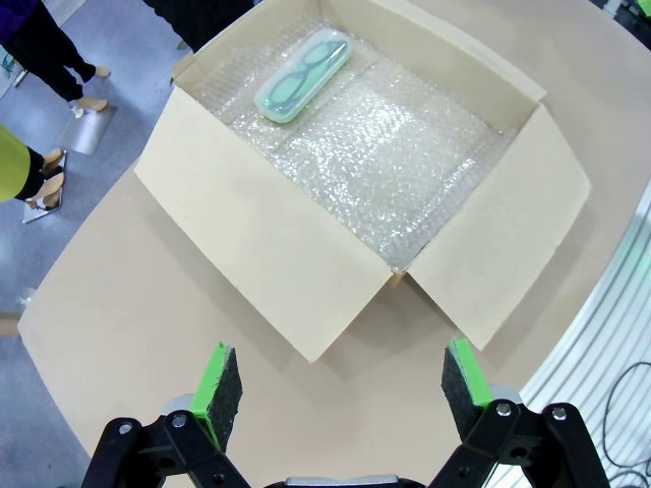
I need the depth offset of the spot at pixel (123, 32) relative to the spot at pixel (361, 371), please. (Unit: centimetres)
Answer:
142.6
Estimate depth: the spot at pixel (250, 160). (Unit: centimetres)
Answer:
36.1
Between the spot at pixel (361, 371) and the spot at pixel (250, 160), what's the distance in centimetres?
Answer:
25.9
Could you tell me how far apart the spot at pixel (386, 113) and the spot at pixel (123, 32) really are in centimetres?
Answer:
229.8
How far back from the lens is the spot at pixel (391, 425) in centimetres?
Answer:
38.1
I want the one farther from the camera, the spot at pixel (438, 433) or the spot at pixel (386, 113).
Answer:
spot at pixel (386, 113)
